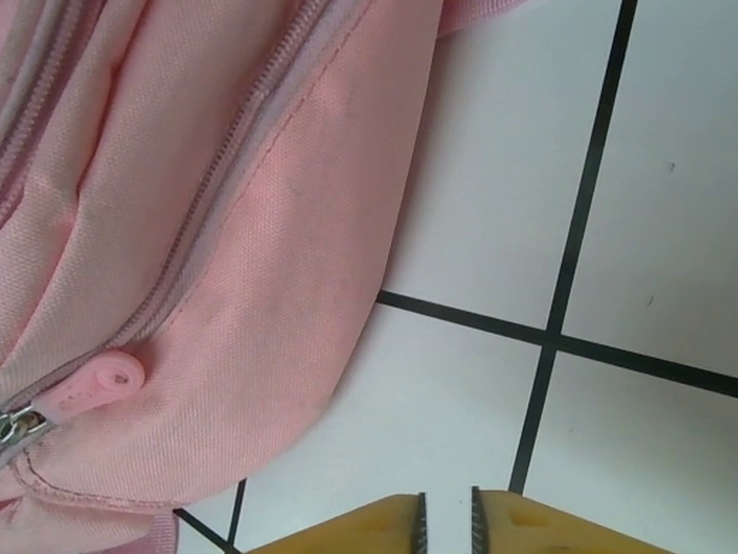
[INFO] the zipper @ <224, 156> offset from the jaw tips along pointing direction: 6.5 centimetres
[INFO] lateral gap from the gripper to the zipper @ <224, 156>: 5.2 centimetres left
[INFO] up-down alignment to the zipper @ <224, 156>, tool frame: 4.8 centimetres up
